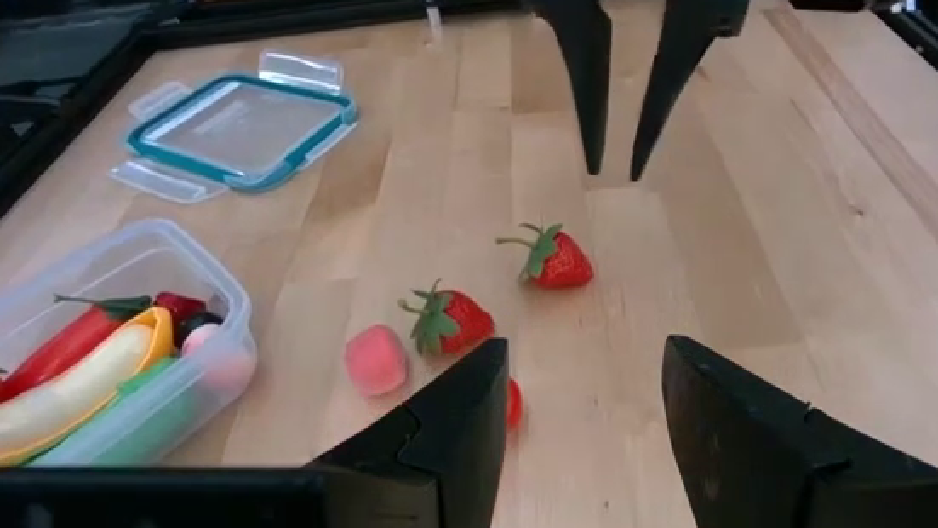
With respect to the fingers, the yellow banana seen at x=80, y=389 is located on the left.
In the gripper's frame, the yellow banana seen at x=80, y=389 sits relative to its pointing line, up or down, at 8.3 centimetres down.
